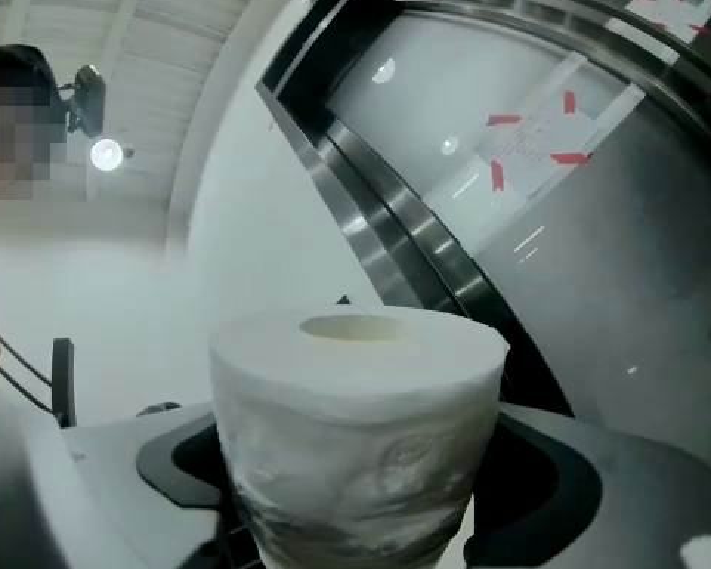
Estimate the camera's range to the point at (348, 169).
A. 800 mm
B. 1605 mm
A.
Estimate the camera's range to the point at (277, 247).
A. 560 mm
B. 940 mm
B.
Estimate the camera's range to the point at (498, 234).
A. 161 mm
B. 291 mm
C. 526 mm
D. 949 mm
C.
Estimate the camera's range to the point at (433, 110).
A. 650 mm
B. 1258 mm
A.
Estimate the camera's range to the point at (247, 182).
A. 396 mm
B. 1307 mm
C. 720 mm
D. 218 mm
B.
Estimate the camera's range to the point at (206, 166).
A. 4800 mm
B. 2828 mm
B.
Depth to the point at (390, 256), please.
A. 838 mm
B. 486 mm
B.
